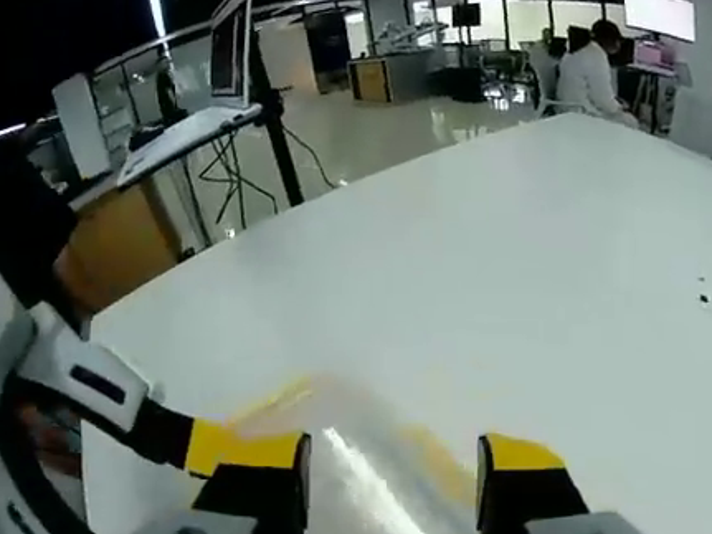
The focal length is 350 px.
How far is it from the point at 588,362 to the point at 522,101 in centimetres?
421.7

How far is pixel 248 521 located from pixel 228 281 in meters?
0.36

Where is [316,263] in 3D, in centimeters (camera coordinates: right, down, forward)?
(-4.4, -0.3, 38.1)

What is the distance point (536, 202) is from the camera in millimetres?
401

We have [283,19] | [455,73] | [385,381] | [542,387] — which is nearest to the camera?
[542,387]

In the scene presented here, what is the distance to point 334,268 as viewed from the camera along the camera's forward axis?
0.37 meters

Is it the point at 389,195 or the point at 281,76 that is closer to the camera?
the point at 389,195

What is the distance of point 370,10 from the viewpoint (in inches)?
181.33

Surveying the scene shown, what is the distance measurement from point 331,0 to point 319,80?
1453mm

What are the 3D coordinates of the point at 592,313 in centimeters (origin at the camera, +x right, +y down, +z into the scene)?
(19.9, 4.0, 24.3)

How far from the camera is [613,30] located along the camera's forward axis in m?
1.13

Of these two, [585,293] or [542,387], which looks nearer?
[542,387]

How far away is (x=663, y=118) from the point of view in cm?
177.8

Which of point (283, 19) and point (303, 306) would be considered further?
point (283, 19)

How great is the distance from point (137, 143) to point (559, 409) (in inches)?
34.13

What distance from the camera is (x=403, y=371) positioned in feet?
0.81

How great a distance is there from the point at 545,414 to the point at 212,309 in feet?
1.07

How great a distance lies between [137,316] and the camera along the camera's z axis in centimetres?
37.2

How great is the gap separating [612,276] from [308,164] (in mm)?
2582

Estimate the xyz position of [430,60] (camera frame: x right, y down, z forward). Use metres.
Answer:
(0.907, -2.678, 3.830)

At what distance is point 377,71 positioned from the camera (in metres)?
3.81

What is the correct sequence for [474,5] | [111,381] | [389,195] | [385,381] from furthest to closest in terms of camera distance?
[474,5] > [389,195] > [385,381] > [111,381]

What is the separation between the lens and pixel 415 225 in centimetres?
40.5
